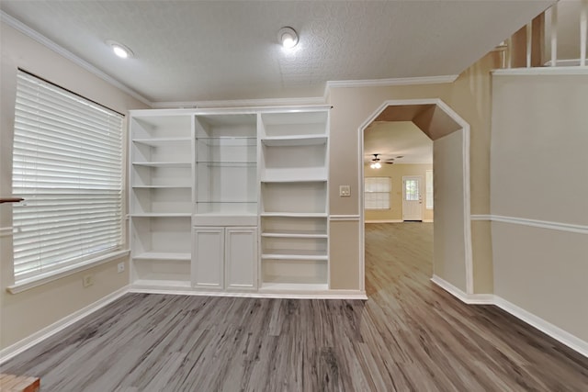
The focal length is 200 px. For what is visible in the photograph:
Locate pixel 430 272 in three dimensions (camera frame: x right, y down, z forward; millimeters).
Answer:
(2114, 1182, 3102)

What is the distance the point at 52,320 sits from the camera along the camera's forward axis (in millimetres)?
1771

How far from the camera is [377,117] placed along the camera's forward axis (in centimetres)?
242

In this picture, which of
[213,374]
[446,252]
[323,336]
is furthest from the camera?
[446,252]

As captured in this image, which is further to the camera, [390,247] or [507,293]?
[390,247]

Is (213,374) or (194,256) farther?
(194,256)

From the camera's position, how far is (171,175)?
279 cm

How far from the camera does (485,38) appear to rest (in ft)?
5.54

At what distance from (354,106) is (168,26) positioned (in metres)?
1.91

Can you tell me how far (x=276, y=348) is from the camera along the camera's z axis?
1.59 meters

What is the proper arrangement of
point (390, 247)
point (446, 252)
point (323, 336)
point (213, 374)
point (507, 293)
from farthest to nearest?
point (390, 247), point (446, 252), point (507, 293), point (323, 336), point (213, 374)

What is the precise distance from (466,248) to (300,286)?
1.96 metres

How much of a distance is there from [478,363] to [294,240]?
6.34 feet

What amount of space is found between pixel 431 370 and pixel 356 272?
1052 mm

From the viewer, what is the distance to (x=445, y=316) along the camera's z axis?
2.00 m

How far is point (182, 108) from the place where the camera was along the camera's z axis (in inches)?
107

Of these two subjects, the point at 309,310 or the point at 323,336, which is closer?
the point at 323,336

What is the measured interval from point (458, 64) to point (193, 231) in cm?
344

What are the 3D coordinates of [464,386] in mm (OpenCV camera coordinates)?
(1097, 1224, 1288)

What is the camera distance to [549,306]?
68.2 inches

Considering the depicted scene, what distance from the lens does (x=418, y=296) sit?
238 cm

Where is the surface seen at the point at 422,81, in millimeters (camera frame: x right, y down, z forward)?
(1476, -1322, 2305)

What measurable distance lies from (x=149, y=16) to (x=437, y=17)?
7.16 ft
